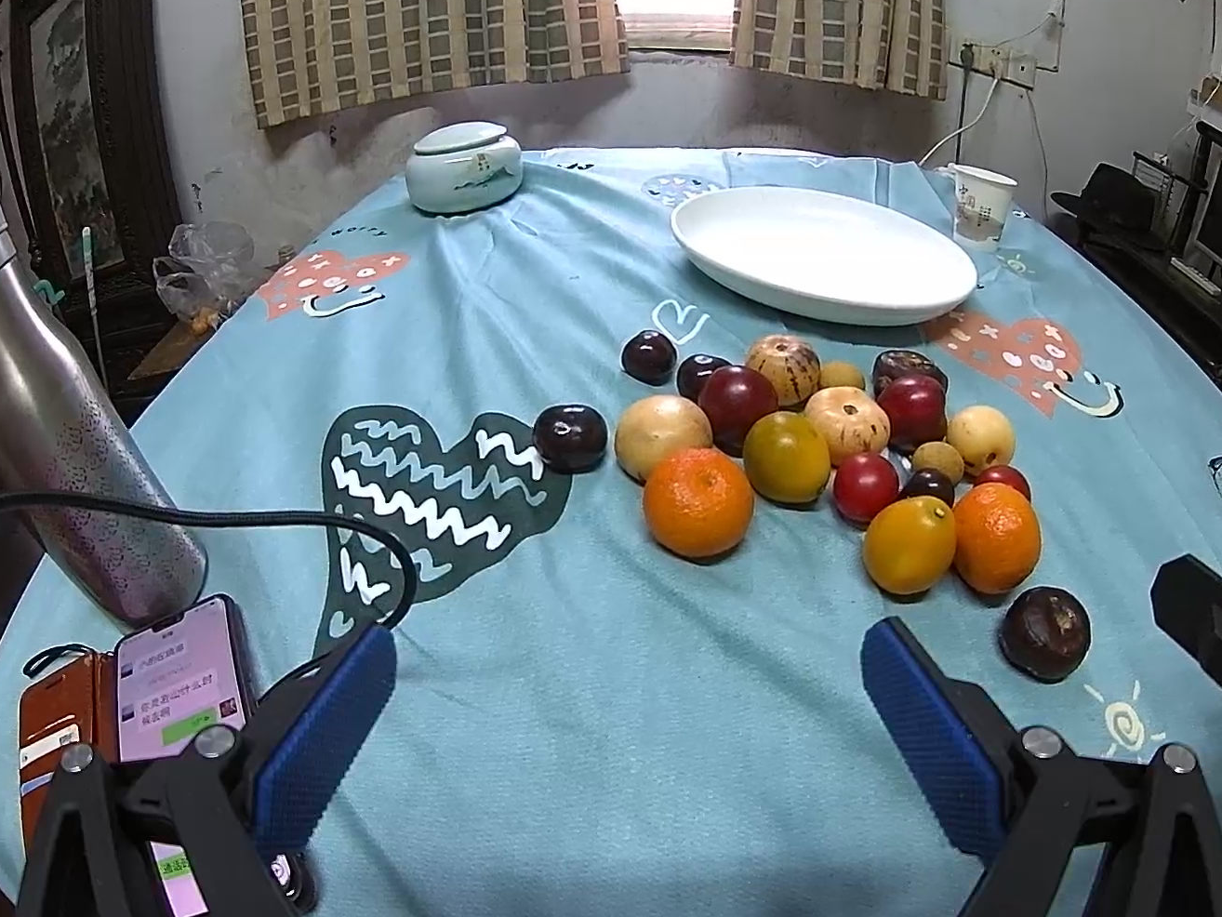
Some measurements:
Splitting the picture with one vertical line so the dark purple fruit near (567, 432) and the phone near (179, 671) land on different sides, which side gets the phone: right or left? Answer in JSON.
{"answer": "left"}
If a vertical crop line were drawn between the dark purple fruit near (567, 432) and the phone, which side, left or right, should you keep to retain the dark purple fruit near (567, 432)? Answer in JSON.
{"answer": "right"}
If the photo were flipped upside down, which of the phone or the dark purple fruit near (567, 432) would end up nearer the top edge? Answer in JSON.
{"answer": "the phone"}
